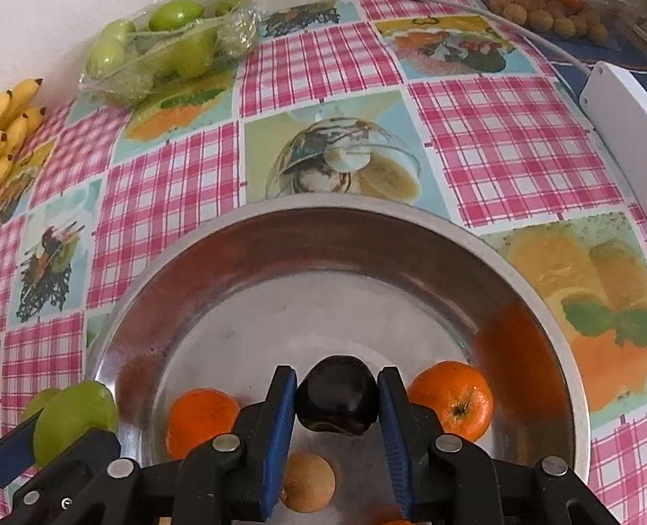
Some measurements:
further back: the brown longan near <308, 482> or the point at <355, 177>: The point at <355, 177>
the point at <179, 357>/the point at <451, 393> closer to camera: The point at <451, 393>
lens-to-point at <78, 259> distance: 221mm
